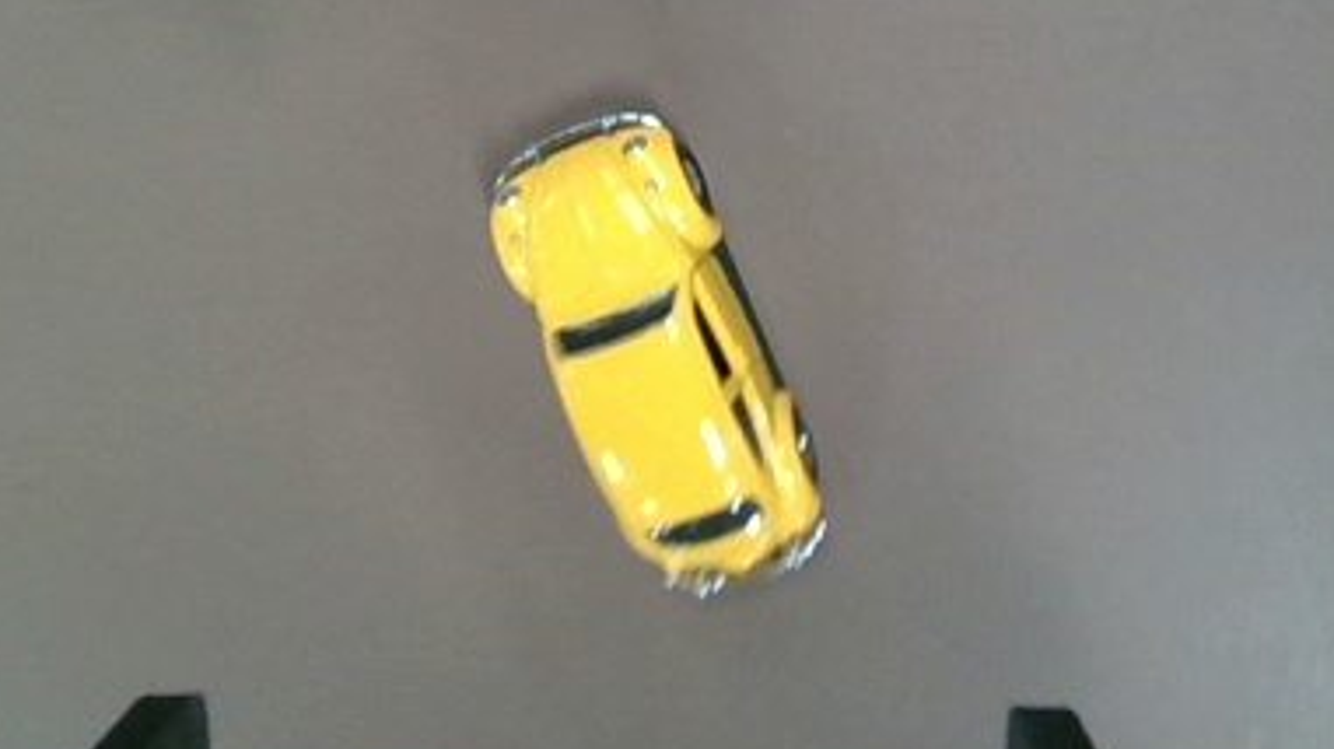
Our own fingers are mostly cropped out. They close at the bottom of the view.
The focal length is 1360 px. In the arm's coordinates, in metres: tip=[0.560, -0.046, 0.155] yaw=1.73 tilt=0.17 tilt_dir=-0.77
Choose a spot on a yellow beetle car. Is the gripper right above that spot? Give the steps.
Yellow beetle car: pixel (688, 425)
Where the gripper would land: (733, 386)
Error right in the picture ≈ -0.009 m
Error up in the picture ≈ -0.007 m
Picture right, in the arm's axes = (cos(yaw), sin(yaw)) = (cos(1.73), sin(1.73)) = (-0.159, 0.987)
Picture up, in the arm's axes = (-sin(yaw), cos(yaw)) = (-0.987, -0.159)
Move = error right × picture right + error up × picture up = -0.009 × (-0.159, 0.987) + (-0.007) × (-0.987, -0.159) = (0.008, -0.008) m
Goal = tip + move = (0.560, -0.046) + (0.008, -0.008) = (0.568, -0.054) m
Length of the move = √(0.008² + (-0.008)²) = 0.011 m
Lined up (within 0.02 m)? 0.011 < 0.02, so yes
